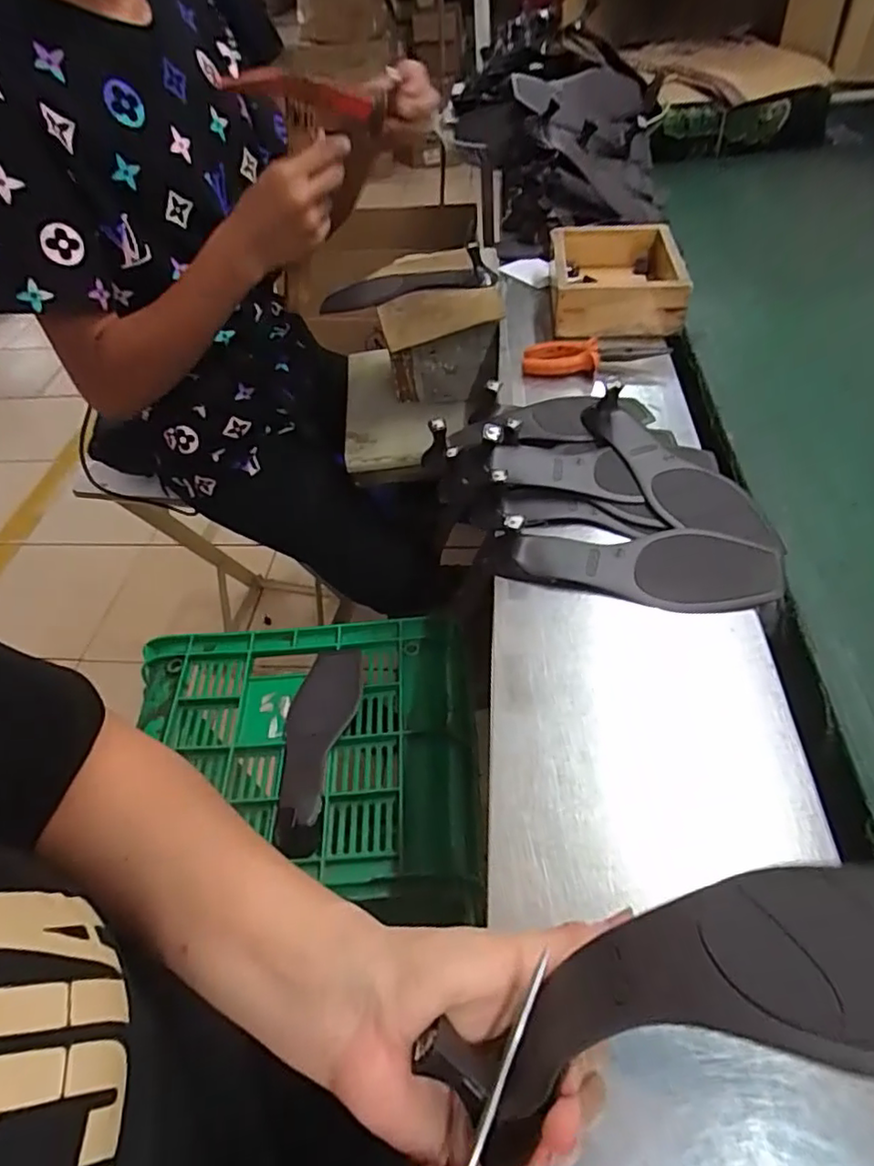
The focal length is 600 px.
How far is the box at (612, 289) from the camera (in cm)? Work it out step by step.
Endpoints: (550, 284), (691, 284)
Real size ≈ 17.8 cm
Size in pixels = 691 - 550 = 141 px
Depth = focal length × real size / size in pixels = 600 × 17.8 / 141 = 75.7 cm
